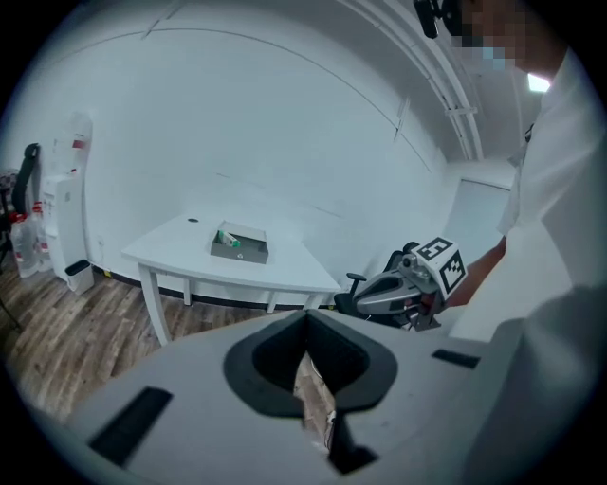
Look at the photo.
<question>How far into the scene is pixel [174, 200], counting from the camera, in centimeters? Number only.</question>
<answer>72.1</answer>
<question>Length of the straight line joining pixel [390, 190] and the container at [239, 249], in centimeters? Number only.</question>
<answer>142.6</answer>
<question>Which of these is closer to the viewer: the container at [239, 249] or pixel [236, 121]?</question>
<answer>container at [239, 249]</answer>
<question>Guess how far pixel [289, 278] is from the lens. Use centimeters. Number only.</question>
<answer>57.6</answer>
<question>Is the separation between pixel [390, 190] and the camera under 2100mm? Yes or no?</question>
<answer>Yes</answer>
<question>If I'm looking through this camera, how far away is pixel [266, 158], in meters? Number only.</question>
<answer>0.838</answer>
